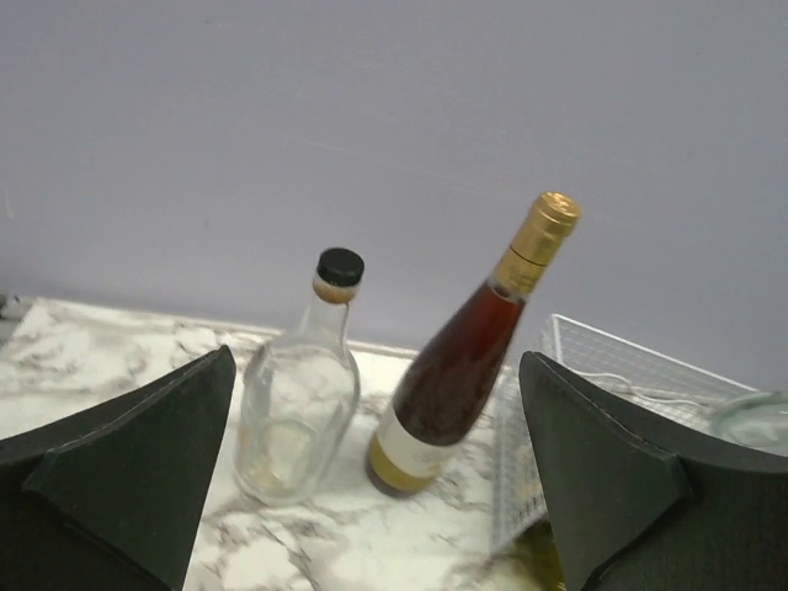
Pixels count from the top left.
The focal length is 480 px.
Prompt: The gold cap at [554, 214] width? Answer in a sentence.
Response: Side to side, the width of the gold cap at [554, 214] is about 2.7 centimetres.

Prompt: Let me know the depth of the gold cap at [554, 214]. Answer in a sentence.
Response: The range from the camera to the gold cap at [554, 214] is 28.6 centimetres.

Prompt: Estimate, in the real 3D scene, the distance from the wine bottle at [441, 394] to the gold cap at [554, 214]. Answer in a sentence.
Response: As the crow flies, the wine bottle at [441, 394] to the gold cap at [554, 214] is 16.3 centimetres.

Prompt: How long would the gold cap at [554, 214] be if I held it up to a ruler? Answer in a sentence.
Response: In real life, the gold cap at [554, 214] is about 6.7 centimetres long.

